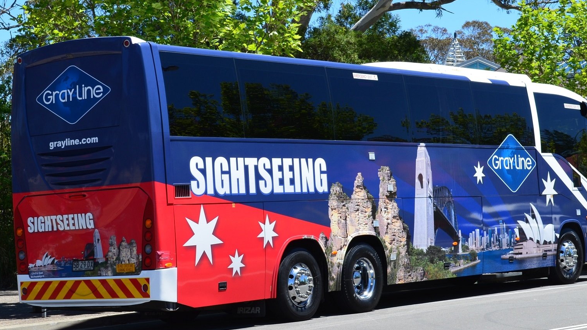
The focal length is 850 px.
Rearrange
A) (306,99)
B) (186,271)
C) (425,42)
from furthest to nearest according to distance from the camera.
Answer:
(425,42) > (306,99) > (186,271)

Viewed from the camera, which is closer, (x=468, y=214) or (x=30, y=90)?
(x=30, y=90)

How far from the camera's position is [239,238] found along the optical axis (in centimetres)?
1119

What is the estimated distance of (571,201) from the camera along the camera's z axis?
17473mm

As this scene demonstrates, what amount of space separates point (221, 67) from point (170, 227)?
7.73 ft

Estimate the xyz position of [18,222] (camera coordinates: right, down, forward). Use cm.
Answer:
(-368, 77, 1129)

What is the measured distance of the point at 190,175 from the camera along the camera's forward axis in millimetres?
10600

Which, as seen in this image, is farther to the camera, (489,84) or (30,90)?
(489,84)

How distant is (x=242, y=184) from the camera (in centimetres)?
1130

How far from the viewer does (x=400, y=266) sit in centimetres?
1365

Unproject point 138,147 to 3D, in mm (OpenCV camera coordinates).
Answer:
(-1877, -216, 10266)

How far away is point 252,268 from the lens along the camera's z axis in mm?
11327

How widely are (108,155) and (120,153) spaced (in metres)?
0.21

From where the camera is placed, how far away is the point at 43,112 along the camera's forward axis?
11.2 meters

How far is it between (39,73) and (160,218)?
2868 millimetres

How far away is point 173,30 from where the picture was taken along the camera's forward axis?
14473 millimetres

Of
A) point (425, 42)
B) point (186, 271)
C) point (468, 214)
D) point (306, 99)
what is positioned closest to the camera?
point (186, 271)

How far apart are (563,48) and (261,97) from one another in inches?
606

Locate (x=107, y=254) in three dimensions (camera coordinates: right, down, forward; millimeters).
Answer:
(-2312, 1119, 10513)

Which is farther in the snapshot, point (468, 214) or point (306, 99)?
point (468, 214)

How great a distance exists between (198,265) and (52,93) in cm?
301

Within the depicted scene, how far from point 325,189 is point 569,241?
23.8 feet

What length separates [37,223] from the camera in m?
11.1
